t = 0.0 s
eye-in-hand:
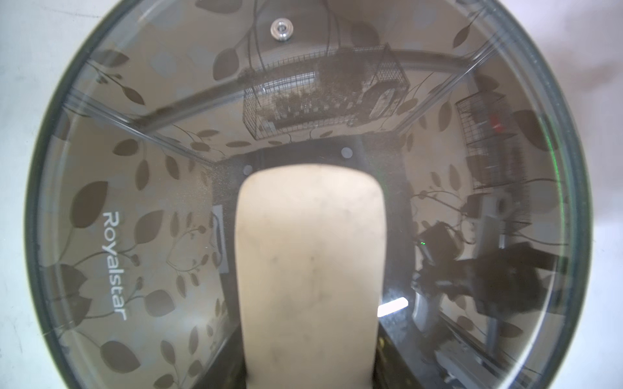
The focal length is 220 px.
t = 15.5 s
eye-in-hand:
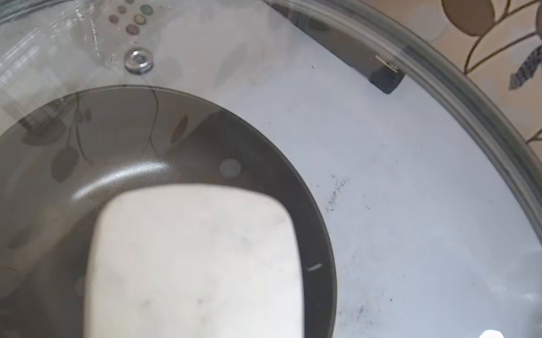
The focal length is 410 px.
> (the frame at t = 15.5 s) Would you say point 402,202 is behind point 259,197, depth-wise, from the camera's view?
yes
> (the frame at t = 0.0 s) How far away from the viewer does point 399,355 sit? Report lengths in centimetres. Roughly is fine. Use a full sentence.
Seen from the camera, point 399,355 lies at a depth of 7 cm.
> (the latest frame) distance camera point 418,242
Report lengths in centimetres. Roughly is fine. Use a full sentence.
From the look of it, point 418,242 is 52 cm from the camera.
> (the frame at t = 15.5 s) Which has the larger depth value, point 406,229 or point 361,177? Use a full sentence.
Comparing point 361,177 and point 406,229, the more distant object is point 361,177.
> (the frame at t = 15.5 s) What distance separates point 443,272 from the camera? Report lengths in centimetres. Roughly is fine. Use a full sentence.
The distance between the lens and point 443,272 is 50 cm.
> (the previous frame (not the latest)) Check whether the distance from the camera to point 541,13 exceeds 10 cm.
yes
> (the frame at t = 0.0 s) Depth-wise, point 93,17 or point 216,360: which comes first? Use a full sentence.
Checking point 93,17 against point 216,360, the one with less depth is point 216,360.
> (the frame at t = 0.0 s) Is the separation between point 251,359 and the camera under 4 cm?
no
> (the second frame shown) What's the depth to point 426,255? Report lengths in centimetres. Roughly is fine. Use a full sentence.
The distance between the lens and point 426,255 is 56 cm.
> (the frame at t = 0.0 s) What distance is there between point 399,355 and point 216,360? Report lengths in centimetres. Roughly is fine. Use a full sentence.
Between point 399,355 and point 216,360, the distance is 6 cm.
